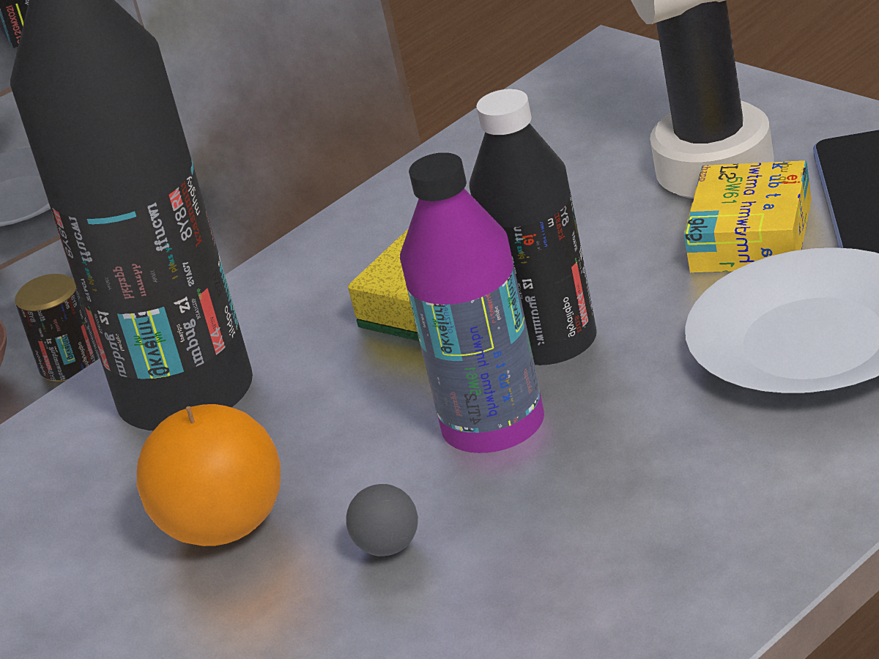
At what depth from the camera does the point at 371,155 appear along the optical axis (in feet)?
8.930

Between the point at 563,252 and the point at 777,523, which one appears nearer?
the point at 777,523

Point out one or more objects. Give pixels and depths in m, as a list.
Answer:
- bottle (468,313): 1.375 m
- ball (381,520): 1.343 m

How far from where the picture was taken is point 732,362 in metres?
1.438

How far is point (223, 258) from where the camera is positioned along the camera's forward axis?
293.1cm

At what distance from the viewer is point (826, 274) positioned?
1.493 m

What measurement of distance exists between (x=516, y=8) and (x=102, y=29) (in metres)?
2.162

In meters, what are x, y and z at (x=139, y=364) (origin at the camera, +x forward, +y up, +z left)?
(1.484, -0.021, 0.181)

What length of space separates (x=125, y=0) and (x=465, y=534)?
5.003 ft

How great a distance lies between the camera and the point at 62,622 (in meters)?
1.375

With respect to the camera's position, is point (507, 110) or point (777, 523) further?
point (507, 110)

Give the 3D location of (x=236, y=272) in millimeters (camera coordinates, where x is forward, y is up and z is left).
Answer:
(1650, 38, 136)

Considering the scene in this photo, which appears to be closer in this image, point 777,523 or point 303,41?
point 777,523

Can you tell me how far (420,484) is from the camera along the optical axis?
1.416m

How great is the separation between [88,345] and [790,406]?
1.616 metres

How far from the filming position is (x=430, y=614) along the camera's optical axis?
131.9 centimetres

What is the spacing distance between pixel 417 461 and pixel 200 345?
156mm

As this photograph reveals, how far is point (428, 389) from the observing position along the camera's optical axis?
4.901 ft
